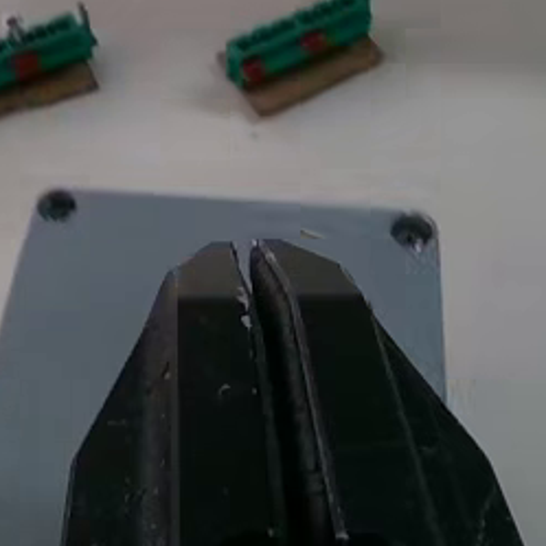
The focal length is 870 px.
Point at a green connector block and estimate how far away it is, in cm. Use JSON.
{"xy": [283, 44], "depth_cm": 25.4}
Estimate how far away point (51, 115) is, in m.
0.263
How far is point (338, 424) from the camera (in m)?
0.064
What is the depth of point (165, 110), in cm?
26.1
